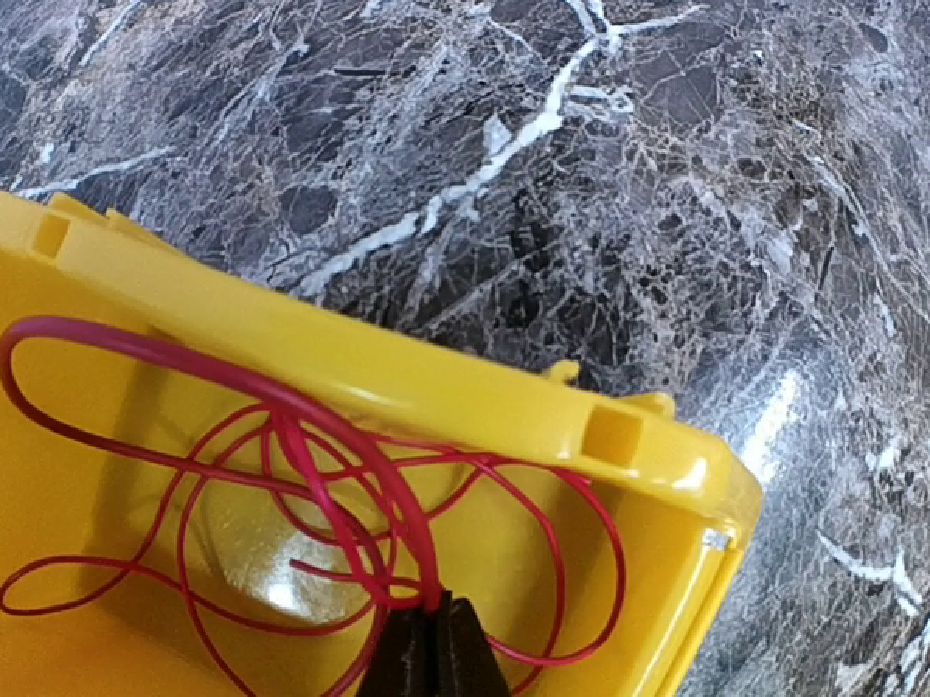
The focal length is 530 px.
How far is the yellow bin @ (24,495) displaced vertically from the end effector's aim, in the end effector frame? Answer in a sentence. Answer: Offset is 0.8 centimeters up.
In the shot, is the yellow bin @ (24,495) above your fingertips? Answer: Yes.
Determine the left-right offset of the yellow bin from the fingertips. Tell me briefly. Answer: Looks like 10.2 centimeters left.
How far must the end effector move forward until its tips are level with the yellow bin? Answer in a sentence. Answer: It's 1.6 centimeters.
